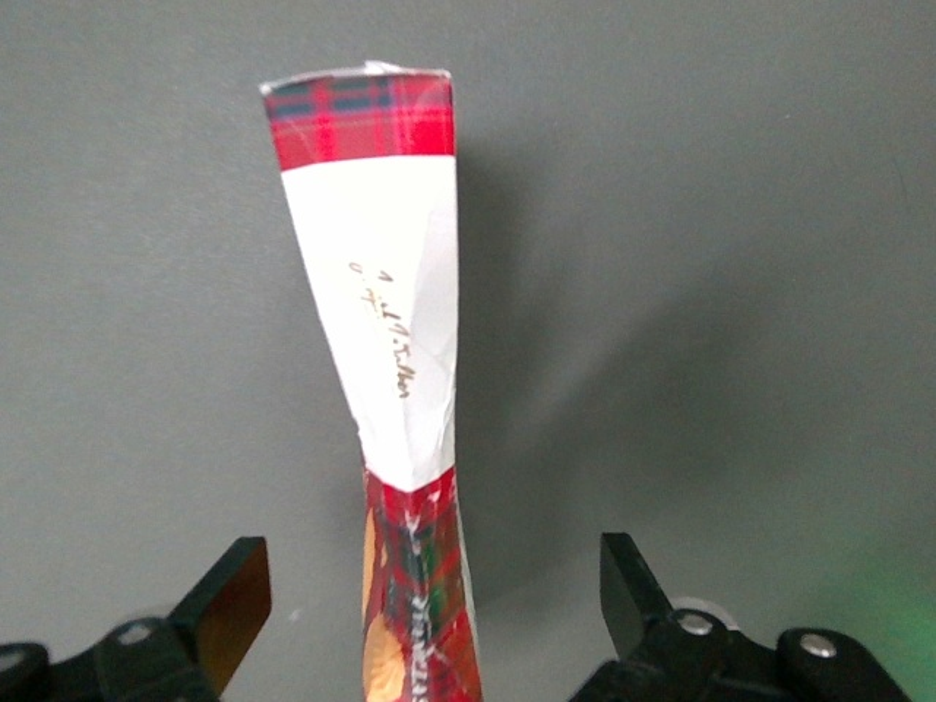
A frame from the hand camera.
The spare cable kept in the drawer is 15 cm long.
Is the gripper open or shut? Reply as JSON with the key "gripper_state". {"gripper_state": "open"}
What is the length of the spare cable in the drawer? It is 15 cm long.
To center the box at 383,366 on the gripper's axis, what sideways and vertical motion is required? Correction is 8 mm to the left and 56 mm up.
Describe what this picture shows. A crumpled package with a red tartan pattern and a white panel lies on a plain grey surface, with two black gripper fingers reaching in from the bottom corners.
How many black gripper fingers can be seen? There are two black gripper fingers.
